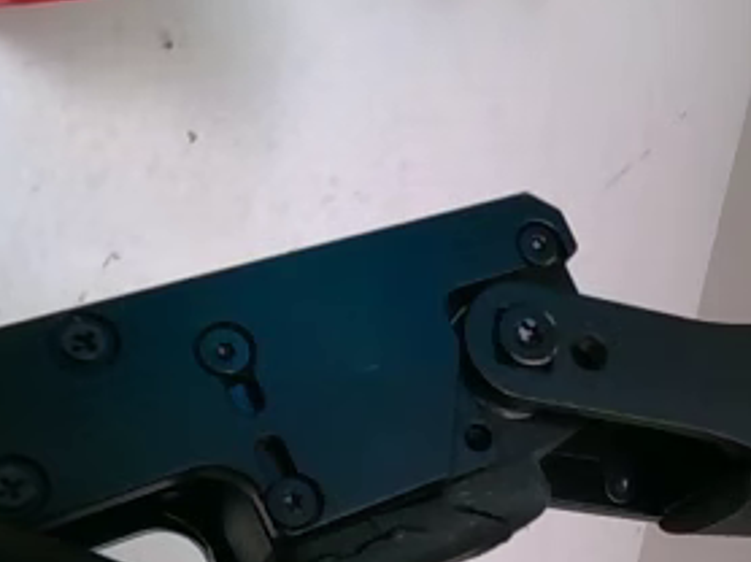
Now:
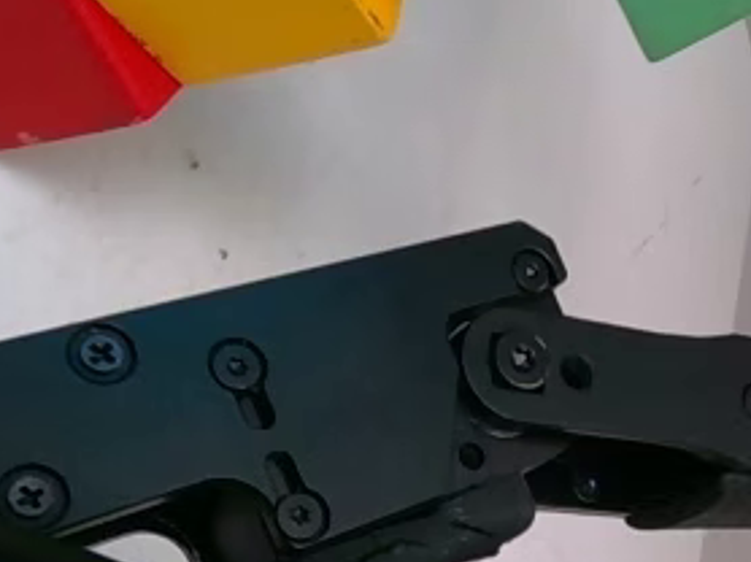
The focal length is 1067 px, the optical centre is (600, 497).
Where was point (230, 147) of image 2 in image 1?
[206, 30]
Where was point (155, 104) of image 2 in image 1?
out of view
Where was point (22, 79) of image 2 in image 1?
out of view
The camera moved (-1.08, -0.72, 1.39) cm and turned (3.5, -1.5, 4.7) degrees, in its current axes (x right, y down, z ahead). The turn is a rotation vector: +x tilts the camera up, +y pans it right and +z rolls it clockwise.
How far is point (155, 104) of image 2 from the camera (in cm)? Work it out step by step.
Match in image 1: out of view, so can't triangulate
Depth ~ 21.4 cm
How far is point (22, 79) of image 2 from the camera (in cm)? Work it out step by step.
Match in image 1: out of view, so can't triangulate
Depth ~ 21.1 cm
